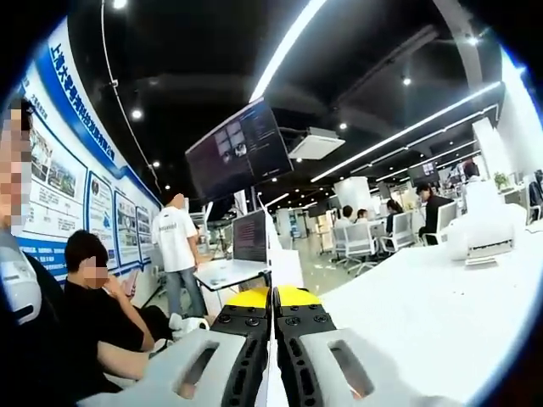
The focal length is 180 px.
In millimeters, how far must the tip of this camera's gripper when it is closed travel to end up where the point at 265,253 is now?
580

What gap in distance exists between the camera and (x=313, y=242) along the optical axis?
517.1 centimetres

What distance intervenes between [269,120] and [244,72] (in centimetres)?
186.0

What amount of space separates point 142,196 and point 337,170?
17.821ft

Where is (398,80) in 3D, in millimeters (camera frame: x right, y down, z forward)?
(2075, -2072, 1807)

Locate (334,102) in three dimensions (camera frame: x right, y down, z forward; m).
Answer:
(1.064, -1.765, 2.527)

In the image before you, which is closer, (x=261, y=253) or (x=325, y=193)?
(x=261, y=253)

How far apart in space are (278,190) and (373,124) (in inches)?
132.87

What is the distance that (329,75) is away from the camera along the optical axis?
6.464 ft

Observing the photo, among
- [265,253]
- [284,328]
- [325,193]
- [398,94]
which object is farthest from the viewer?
[325,193]

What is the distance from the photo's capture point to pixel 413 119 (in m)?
2.794

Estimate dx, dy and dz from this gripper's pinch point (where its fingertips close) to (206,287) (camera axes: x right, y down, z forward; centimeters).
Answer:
(-24.4, 23.4, 43.5)

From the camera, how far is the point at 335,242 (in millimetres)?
3234

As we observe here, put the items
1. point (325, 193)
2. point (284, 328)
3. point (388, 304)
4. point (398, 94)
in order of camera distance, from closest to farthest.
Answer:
point (284, 328)
point (388, 304)
point (398, 94)
point (325, 193)

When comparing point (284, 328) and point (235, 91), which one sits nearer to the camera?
point (284, 328)

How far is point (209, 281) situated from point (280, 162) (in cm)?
53.5

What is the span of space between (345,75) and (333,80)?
0.210m

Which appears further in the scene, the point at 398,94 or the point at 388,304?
the point at 398,94

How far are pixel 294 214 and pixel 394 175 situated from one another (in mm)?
4294

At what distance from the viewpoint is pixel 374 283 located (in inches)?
22.51

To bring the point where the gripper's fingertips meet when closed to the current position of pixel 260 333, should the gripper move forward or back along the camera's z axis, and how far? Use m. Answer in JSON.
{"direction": "back", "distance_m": 0.070}

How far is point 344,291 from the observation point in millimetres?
598

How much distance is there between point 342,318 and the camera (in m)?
0.402

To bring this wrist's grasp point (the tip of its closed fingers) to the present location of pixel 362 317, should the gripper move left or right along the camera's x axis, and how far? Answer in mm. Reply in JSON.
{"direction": "right", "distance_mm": 235}

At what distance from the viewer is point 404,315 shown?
29.1cm

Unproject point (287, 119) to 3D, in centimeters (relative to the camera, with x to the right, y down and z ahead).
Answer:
(27.5, -155.1, 294.7)

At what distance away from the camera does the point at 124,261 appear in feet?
5.984
